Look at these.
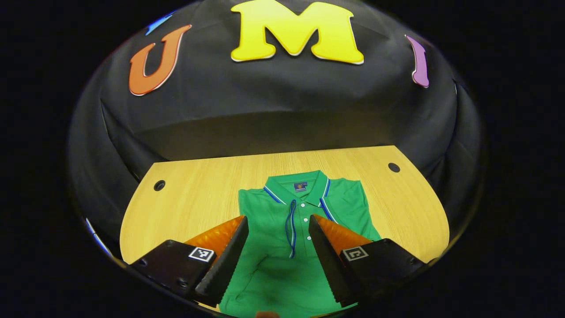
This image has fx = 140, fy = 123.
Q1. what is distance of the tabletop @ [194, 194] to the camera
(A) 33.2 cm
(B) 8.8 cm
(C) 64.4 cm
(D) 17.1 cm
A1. (A)

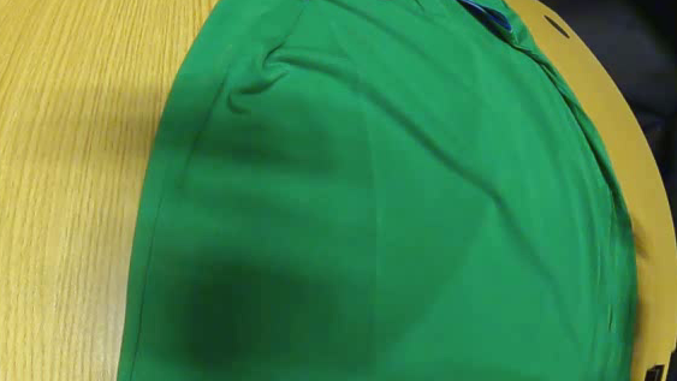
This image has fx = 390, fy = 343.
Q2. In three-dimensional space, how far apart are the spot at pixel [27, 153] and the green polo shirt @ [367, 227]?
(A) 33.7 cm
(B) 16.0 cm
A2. (B)

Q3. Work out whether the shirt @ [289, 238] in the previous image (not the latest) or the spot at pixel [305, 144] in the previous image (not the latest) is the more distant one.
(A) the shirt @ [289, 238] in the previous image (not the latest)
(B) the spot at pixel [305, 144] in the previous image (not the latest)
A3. (B)

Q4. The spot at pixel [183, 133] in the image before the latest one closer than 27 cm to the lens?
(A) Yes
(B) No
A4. (B)

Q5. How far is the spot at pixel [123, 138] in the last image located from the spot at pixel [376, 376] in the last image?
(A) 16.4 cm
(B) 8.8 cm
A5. (A)

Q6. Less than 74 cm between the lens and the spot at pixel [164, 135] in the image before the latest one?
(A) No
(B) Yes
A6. (B)

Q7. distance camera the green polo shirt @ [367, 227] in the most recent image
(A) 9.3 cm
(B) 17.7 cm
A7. (B)

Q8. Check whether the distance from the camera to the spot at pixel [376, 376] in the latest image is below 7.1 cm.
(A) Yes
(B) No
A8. (B)

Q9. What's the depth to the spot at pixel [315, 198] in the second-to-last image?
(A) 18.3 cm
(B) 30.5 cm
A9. (B)

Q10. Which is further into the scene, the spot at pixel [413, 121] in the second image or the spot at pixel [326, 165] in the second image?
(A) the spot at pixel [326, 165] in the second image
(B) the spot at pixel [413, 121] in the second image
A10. (B)

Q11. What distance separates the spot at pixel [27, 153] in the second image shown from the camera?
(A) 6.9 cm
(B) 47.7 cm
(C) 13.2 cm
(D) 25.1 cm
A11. (C)

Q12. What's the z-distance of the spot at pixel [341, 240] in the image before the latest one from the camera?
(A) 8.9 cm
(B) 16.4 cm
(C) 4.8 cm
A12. (A)

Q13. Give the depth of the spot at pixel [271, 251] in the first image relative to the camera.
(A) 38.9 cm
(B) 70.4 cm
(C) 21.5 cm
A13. (C)

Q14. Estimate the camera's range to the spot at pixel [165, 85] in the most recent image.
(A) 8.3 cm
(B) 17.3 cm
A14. (B)

